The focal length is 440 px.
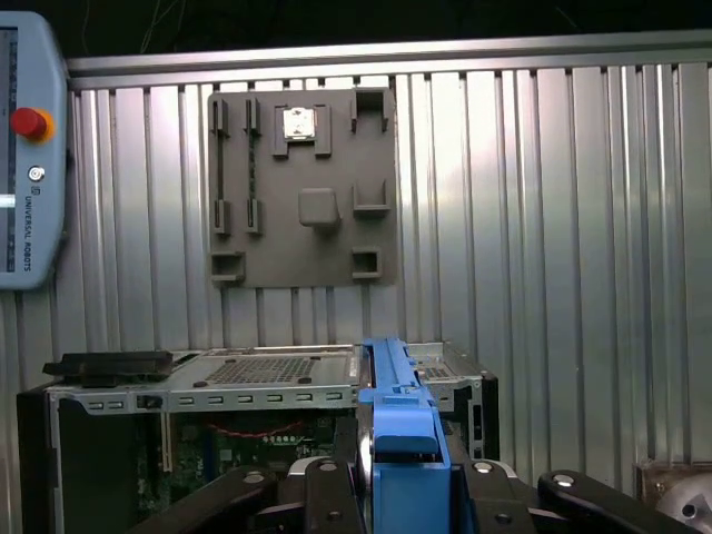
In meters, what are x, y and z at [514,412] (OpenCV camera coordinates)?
(0.180, 0.158, 0.498)

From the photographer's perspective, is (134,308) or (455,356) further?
(134,308)

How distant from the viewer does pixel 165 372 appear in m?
0.357

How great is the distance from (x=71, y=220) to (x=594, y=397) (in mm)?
631

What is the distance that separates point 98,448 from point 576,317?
1.665 ft

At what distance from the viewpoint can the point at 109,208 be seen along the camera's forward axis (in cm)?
49.9

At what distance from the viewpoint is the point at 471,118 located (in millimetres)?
496

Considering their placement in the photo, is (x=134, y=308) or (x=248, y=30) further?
(x=248, y=30)

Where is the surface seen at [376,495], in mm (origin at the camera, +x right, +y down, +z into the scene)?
(5, 58, 114)

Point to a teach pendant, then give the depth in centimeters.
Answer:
(29, 145), 46.2 centimeters

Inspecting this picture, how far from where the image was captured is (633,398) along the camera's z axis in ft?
1.631

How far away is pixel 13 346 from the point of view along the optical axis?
50.2 centimetres

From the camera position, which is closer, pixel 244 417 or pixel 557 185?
pixel 244 417

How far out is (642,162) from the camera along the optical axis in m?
0.496

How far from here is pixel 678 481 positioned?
1.600 feet

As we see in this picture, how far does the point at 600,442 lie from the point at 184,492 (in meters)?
0.471

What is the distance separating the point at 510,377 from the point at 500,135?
10.83 inches

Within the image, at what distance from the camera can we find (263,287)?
0.498 metres
